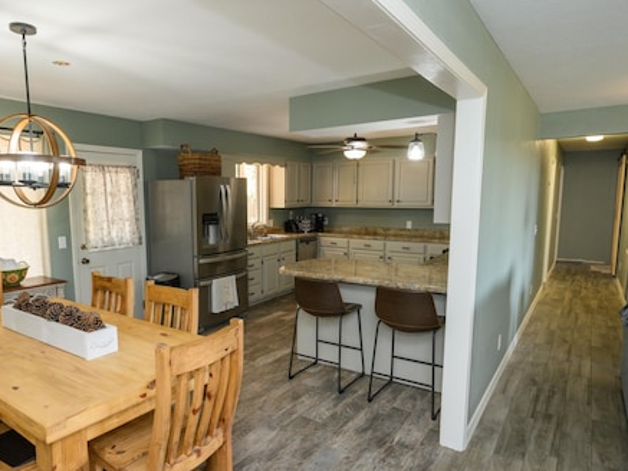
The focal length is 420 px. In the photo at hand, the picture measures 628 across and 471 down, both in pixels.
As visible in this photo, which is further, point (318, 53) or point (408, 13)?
point (318, 53)

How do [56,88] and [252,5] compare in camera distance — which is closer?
[252,5]

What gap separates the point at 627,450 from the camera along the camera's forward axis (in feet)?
8.90

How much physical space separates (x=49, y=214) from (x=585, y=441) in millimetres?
4584

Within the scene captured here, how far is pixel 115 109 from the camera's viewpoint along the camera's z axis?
406 centimetres

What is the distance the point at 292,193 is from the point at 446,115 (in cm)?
397

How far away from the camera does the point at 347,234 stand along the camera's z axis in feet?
23.0

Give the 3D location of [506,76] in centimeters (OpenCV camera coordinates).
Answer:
(126, -106, 305)

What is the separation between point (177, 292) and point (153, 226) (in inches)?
101

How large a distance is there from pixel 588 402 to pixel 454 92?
100 inches

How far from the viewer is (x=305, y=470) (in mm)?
2311

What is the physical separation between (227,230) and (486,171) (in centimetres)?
299

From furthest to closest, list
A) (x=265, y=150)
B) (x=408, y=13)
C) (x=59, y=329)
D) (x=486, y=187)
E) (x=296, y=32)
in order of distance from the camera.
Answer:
(x=265, y=150) > (x=486, y=187) > (x=296, y=32) > (x=59, y=329) > (x=408, y=13)

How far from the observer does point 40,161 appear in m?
1.96

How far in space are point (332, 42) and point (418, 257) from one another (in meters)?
4.33

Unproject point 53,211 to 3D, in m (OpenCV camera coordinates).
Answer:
(-2.55, -0.23, 3.85)

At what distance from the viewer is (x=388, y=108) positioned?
337cm

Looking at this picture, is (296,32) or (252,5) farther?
(296,32)

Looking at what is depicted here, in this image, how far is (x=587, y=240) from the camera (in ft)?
32.2

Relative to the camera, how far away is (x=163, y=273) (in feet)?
15.2

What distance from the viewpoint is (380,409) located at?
10.0 feet

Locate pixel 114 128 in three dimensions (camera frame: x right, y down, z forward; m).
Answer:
(-2.19, -1.16, 4.39)

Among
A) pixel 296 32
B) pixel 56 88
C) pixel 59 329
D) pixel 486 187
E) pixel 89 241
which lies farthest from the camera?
pixel 89 241
